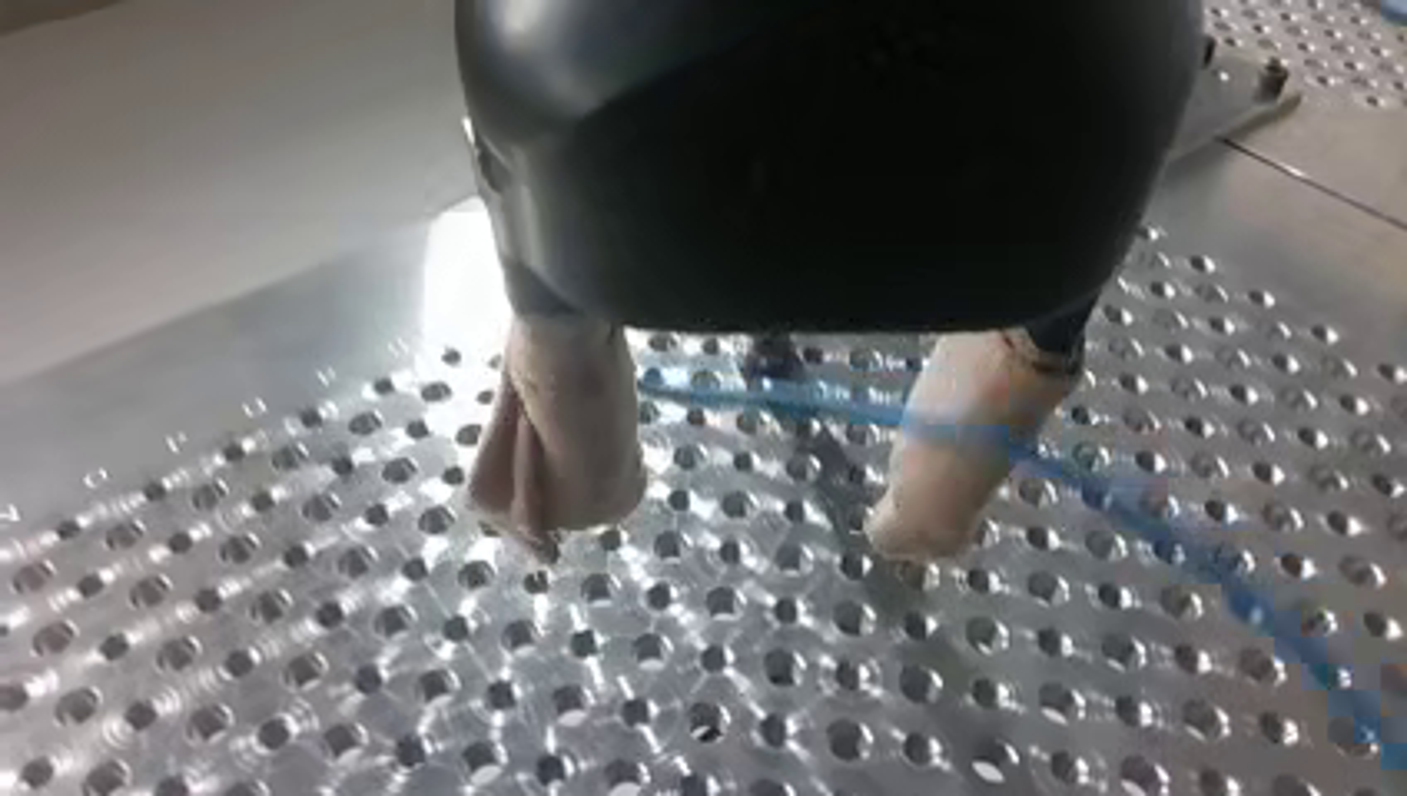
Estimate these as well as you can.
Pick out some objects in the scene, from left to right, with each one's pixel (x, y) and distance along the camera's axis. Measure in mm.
- blue cable: [1206, 562], 231 mm
- metal bracket: [1232, 94], 372 mm

